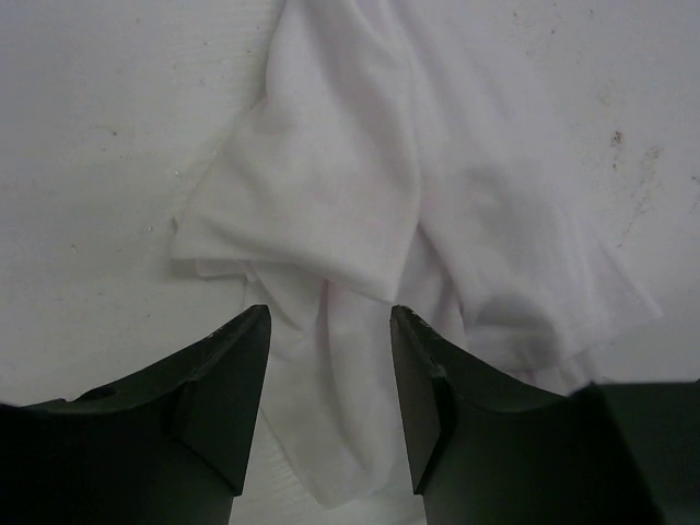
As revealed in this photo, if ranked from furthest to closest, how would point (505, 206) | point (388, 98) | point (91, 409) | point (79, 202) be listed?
point (505, 206) > point (388, 98) > point (79, 202) > point (91, 409)

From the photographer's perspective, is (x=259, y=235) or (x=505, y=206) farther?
(x=505, y=206)

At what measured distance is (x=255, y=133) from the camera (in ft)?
0.623

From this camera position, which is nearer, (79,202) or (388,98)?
(79,202)

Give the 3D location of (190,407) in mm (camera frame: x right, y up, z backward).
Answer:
(-28, -26, -79)

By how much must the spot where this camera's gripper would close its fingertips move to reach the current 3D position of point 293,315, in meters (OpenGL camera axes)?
(-0.017, -0.005, -0.047)

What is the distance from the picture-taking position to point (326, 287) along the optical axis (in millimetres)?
200

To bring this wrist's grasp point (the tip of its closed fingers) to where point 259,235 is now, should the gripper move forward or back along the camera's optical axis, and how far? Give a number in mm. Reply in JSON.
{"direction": "forward", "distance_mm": 27}

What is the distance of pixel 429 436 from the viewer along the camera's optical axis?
0.092 m

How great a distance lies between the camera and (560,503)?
0.043 m

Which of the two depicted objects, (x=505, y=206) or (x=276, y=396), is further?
(x=505, y=206)

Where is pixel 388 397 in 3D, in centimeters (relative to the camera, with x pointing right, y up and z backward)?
(2.3, -6.3, -20.9)

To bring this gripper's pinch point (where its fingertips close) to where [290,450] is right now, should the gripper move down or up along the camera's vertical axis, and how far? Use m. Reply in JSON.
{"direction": "down", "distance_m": 0.066}

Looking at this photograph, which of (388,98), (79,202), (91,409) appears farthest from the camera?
(388,98)

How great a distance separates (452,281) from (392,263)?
0.043 meters

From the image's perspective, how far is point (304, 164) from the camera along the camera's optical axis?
0.608 feet

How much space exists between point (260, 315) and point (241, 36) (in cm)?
13.7

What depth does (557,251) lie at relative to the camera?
24.3cm

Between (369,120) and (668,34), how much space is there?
237 mm

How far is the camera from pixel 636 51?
27.0 cm

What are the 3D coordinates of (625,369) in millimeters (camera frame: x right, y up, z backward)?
(170, -60, -253)

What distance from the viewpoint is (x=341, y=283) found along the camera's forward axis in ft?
0.597

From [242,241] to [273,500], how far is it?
0.117 meters

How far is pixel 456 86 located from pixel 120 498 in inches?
9.19

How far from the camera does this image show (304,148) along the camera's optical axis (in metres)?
0.188

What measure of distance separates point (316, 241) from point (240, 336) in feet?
0.235

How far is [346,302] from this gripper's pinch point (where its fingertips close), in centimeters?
5.3
